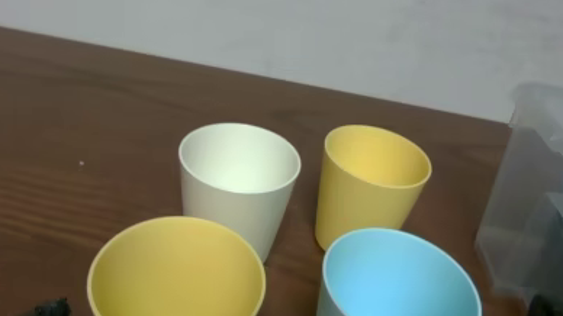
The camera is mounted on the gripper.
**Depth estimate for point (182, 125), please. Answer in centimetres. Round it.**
About 48 centimetres

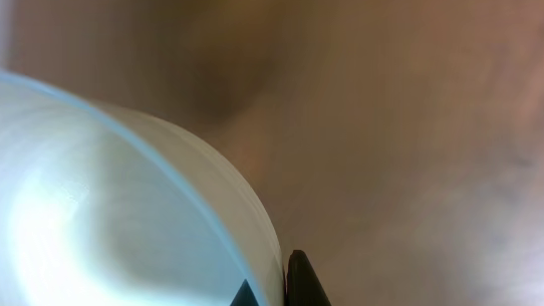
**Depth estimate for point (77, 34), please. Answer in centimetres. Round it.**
About 31 centimetres

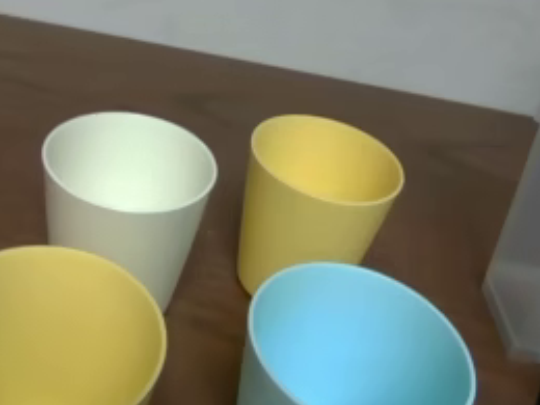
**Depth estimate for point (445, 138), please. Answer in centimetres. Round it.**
About 56 centimetres

